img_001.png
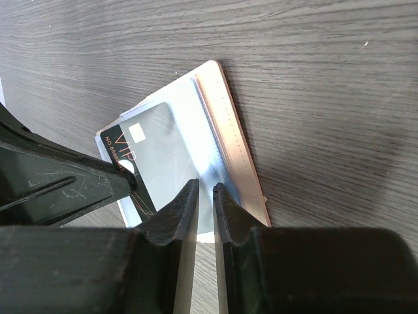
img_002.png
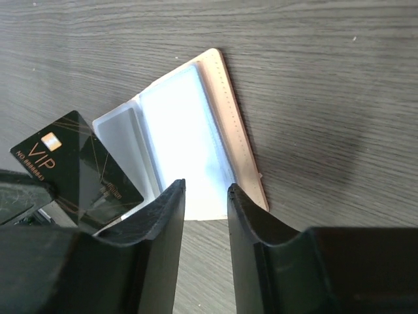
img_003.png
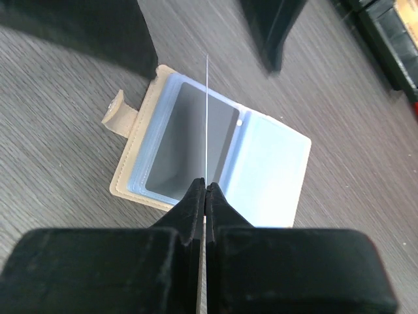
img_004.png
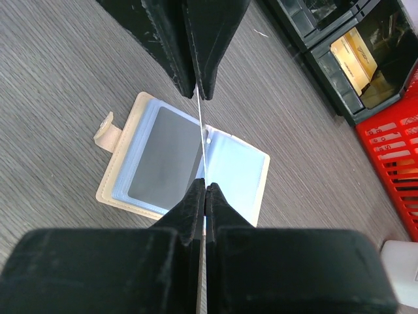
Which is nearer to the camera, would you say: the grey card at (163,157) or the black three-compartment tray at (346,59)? the grey card
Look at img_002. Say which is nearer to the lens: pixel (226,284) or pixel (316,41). pixel (316,41)
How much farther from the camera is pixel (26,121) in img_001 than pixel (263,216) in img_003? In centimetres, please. 20.9 cm
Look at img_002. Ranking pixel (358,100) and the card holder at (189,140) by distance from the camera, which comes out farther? the card holder at (189,140)
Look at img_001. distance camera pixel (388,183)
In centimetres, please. 9.7 cm
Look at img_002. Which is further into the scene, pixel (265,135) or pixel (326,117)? pixel (265,135)
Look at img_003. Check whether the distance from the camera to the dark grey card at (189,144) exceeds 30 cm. nope
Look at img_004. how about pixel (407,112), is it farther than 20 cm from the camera yep
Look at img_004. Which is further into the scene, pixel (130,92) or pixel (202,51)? pixel (130,92)
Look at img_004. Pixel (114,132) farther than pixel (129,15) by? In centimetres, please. 12.0 cm
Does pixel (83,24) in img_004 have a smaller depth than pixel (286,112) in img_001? nope
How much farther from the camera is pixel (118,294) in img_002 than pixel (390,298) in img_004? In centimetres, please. 2.1 cm
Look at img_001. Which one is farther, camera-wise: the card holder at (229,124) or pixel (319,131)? the card holder at (229,124)
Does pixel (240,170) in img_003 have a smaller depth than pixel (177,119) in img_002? nope
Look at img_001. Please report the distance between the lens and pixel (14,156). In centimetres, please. 15.0 cm
